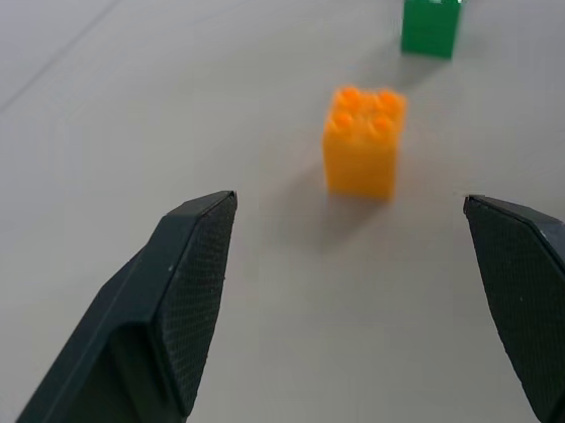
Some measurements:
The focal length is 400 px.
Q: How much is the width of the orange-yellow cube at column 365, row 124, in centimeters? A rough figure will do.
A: My estimate is 3cm.
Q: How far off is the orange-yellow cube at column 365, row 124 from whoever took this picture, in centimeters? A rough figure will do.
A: About 17cm from the camera.
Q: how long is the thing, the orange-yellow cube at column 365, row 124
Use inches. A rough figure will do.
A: About 2in, I think.
